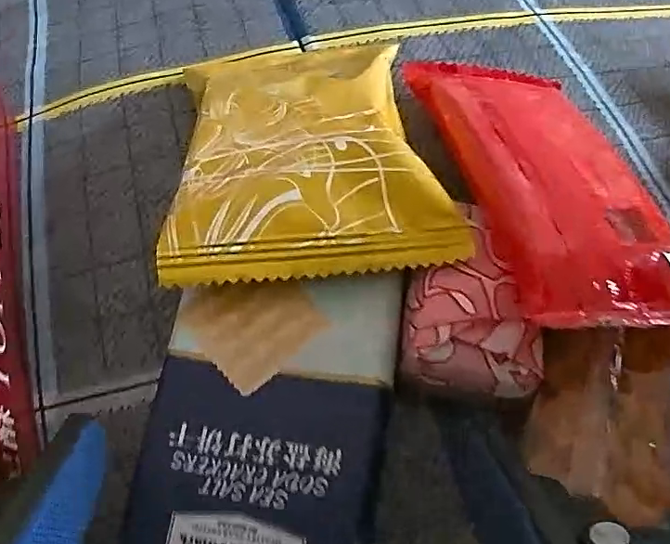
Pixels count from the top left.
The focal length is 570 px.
The navy soda cracker pack located at (267, 477) sits 11.7cm from the camera.
The z-distance from the camera to the red pack located at (555, 199) is 13.2cm.
The vector from the navy soda cracker pack located at (267, 477) to the yellow pack located at (314, 171) has a length of 7.2cm.
Of the pair the spot at pixel (314, 43) and the pink pack located at (462, 329), the one farther out is the spot at pixel (314, 43).
Relative to the camera, the spot at pixel (11, 234) is deeper than the spot at pixel (508, 237) by 2.6cm.
Depth-wise, of the spot at pixel (209, 510) and the yellow pack located at (314, 171), the nearer is the spot at pixel (209, 510).
Measured in 3D, the distance from the red pack located at (555, 199) to the pink pack located at (462, 329) is 4.0cm.
